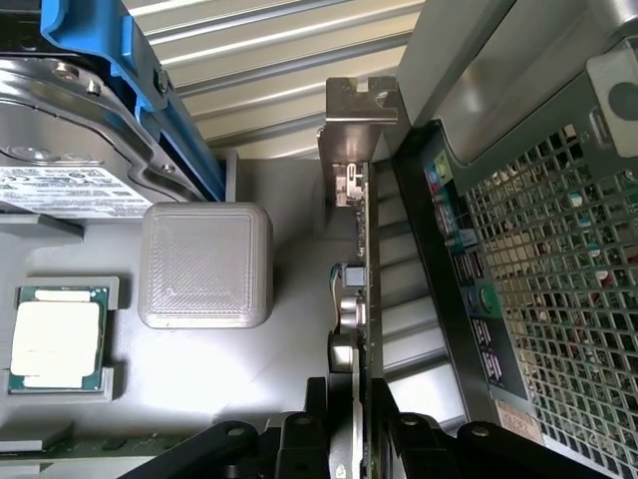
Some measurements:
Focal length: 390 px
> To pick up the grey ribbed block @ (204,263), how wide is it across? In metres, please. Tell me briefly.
Width-wise, the grey ribbed block @ (204,263) comes in at 0.028 m.
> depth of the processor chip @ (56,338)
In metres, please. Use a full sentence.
The range from the camera to the processor chip @ (56,338) is 0.200 m.
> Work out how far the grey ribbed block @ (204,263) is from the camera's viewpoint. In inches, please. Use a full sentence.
The grey ribbed block @ (204,263) lies at roughly 3.2 in from the camera.
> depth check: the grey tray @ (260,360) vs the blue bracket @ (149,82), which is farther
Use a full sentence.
Checking the grey tray @ (260,360) against the blue bracket @ (149,82), the farther from the camera turns out to be the grey tray.
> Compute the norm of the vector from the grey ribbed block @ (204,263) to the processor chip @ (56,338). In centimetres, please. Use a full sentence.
Going straight from the grey ribbed block @ (204,263) to the processor chip @ (56,338) covers 17.0 cm.
